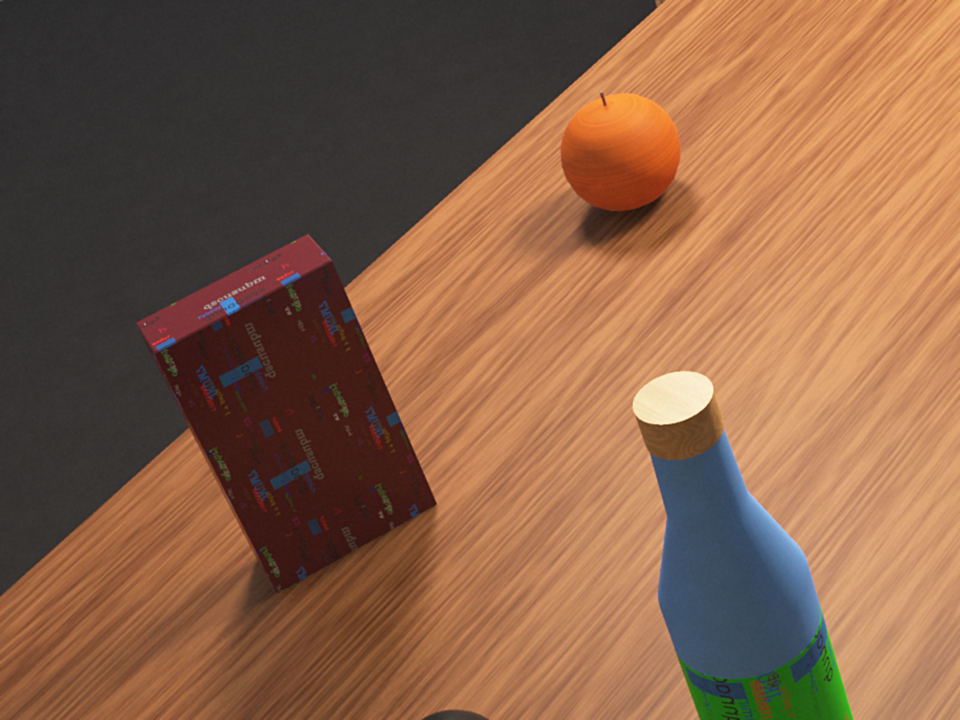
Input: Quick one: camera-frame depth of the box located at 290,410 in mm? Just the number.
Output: 989
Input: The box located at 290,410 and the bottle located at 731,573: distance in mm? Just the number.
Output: 355
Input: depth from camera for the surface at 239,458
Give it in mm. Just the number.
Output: 989
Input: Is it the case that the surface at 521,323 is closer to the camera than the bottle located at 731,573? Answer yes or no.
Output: No
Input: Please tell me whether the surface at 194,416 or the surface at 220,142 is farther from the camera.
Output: surface at 220,142
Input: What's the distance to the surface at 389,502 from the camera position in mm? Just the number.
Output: 1040
